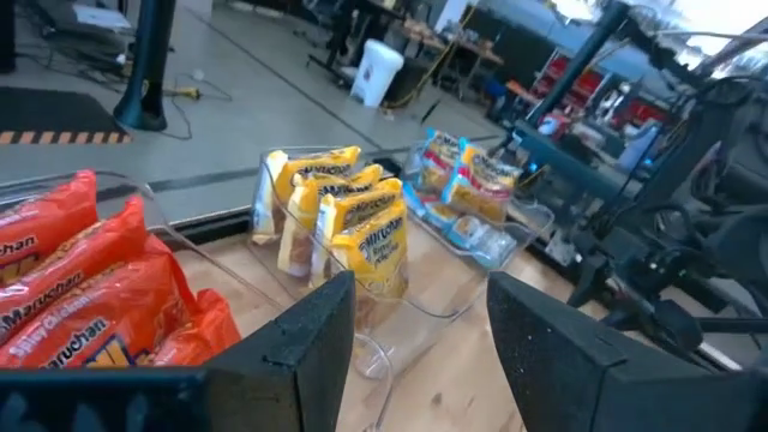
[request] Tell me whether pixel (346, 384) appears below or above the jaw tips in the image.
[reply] In the image, pixel (346, 384) is below the jaw tips.
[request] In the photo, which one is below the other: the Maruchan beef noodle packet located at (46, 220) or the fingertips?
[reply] In the photo, the fingertips are below the Maruchan beef noodle packet located at (46, 220).
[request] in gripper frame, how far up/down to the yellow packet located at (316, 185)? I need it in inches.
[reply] The gripper's vertical error to the yellow packet located at (316, 185), expressed in its own frame, is 2.0 inches down.
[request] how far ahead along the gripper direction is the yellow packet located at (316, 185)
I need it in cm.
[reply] Roughly 29.9 centimetres ahead of the tips.
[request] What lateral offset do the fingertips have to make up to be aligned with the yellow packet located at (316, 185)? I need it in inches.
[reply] Best guess: 3.4 inches left.
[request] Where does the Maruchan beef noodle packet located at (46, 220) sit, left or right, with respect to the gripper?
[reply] For the Maruchan beef noodle packet located at (46, 220), it's left.
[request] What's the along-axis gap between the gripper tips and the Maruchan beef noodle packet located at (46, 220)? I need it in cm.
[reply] 10.8 centimetres more.
